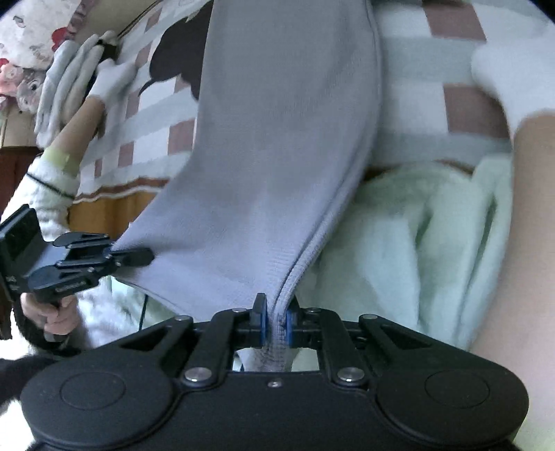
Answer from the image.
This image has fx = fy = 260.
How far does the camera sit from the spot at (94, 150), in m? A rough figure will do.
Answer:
0.64 m
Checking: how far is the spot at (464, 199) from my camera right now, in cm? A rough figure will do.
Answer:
17 cm
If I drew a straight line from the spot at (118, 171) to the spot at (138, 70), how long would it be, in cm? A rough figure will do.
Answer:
26 cm
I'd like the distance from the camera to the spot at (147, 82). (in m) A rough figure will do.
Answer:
0.45 m
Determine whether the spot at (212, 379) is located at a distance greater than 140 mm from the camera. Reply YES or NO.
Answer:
NO
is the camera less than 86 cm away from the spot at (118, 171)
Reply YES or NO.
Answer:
YES
